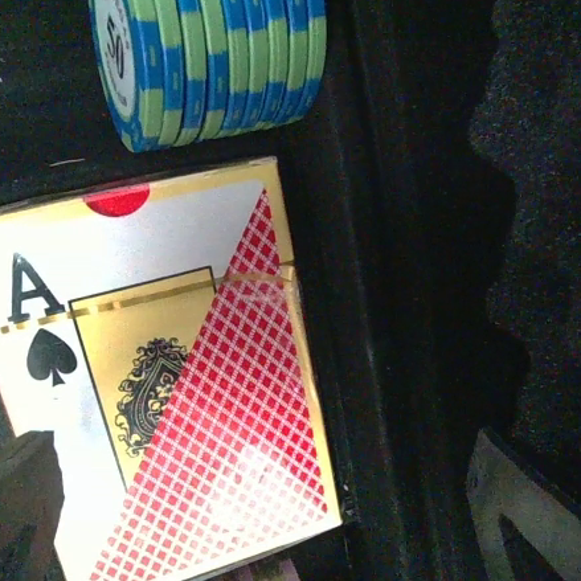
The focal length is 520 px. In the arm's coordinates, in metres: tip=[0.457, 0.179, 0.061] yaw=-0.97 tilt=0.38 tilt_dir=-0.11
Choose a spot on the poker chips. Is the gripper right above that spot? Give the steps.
Poker chips: at (209, 45)
Spot straight below the gripper: (243, 412)
Offset right in the image ≈ -0.009 m
Offset up in the image ≈ 0.072 m
Image right, in the arm's axes = (cos(yaw), sin(yaw)) = (cos(-0.97), sin(-0.97)) = (0.565, -0.825)
Image up, in the arm's axes = (-sin(yaw), cos(yaw)) = (0.825, 0.565)
Move = offset right × image right + offset up × image up = -0.009 × (0.565, -0.825) + 0.072 × (0.825, 0.565) = (0.054, 0.048) m
Goal = tip + move = (0.457, 0.179) + (0.054, 0.048) = (0.511, 0.227) m
Length of the move = √(0.054² + 0.048²) = 0.072 m
Lined up (within 0.02 m)? 0.072 ≥ 0.02, so no
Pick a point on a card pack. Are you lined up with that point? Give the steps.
Card pack: at (170, 383)
Spot straight below the gripper: (243, 412)
Offset right in the image ≈ -0.016 m
Offset up in the image ≈ 0.009 m
Image right, in the arm's axes = (cos(yaw), sin(yaw)) = (cos(-0.97), sin(-0.97)) = (0.565, -0.825)
Image up, in the arm's axes = (-sin(yaw), cos(yaw)) = (0.825, 0.565)
Move = offset right × image right + offset up × image up = -0.016 × (0.565, -0.825) + 0.009 × (0.825, 0.565) = (-0.002, 0.018) m
Goal = tip + move = (0.457, 0.179) + (-0.002, 0.018) = (0.455, 0.197) m
Length of the move = √((-0.002)² + 0.018²) = 0.018 m
Lined up (within 0.02 m)? 0.018 < 0.02, so yes
